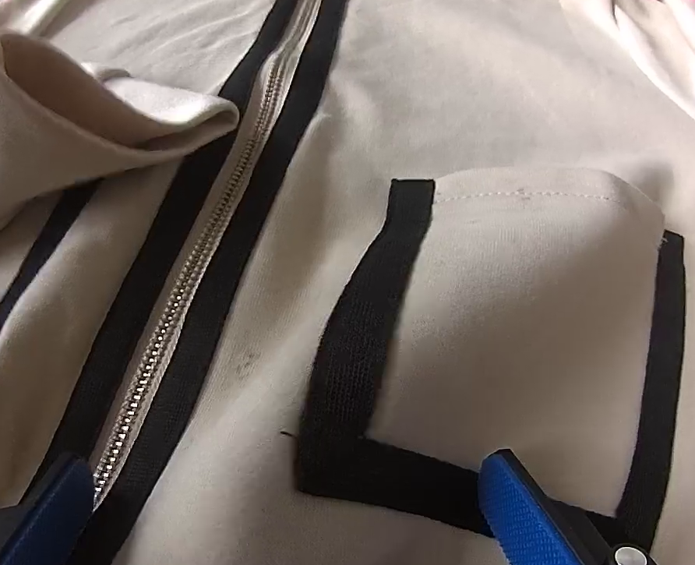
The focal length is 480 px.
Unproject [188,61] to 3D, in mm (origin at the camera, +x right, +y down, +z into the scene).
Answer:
(-74, -110, 208)

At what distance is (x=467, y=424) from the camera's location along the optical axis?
112 mm

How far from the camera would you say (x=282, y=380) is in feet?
0.375

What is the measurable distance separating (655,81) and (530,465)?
0.719 feet

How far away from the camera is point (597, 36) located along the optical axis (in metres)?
0.227

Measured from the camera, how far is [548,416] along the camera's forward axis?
11.9cm

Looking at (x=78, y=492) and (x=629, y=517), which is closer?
(x=78, y=492)

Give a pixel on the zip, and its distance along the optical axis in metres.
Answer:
[189, 276], 0.138 metres

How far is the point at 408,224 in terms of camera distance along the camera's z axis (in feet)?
0.472

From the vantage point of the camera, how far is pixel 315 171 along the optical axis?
162mm

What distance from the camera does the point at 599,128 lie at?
0.179 m

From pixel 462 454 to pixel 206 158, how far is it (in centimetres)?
12.8

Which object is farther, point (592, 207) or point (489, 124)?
point (489, 124)

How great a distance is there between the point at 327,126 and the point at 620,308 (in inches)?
4.75

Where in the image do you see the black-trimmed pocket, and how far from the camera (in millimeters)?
(508, 314), 122 millimeters

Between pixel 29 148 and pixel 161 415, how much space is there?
87 mm

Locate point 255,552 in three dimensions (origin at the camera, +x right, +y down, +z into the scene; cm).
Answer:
(-1.9, 5.7, 9.0)

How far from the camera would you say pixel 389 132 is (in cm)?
17.2

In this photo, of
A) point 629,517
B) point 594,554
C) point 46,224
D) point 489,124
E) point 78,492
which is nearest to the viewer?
point 594,554
